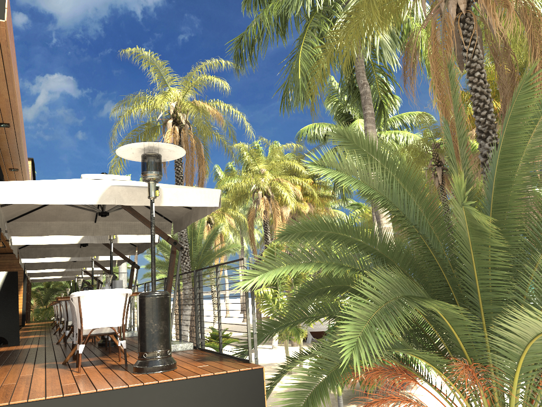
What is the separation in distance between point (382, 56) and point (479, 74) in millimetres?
7663

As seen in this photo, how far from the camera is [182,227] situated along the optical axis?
23.4ft

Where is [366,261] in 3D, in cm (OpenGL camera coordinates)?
(101, -71, -495)

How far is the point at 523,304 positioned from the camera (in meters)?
4.28

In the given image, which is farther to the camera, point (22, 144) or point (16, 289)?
point (16, 289)

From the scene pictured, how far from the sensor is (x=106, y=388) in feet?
11.9

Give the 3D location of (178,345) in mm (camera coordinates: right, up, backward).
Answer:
(-1159, -1879, -5856)

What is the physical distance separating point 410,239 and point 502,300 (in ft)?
4.56

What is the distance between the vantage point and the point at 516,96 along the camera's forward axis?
3903mm

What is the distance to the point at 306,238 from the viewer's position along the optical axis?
5.91 m

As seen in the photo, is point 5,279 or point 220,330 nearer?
point 220,330

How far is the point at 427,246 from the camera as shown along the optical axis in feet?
15.6

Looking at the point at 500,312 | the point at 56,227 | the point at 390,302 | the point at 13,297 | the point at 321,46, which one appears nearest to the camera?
the point at 390,302

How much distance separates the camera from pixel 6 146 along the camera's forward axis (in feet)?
22.4

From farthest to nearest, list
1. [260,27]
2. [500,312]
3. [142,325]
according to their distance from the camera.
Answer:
[260,27]
[500,312]
[142,325]

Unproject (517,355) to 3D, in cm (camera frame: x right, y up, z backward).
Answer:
(215, -140, -408)

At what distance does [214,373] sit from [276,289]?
10196 millimetres

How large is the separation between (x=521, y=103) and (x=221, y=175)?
4375 cm

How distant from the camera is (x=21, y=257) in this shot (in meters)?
9.62

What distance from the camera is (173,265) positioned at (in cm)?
630

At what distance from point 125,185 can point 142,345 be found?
5.91ft

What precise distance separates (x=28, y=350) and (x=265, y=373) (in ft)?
27.3
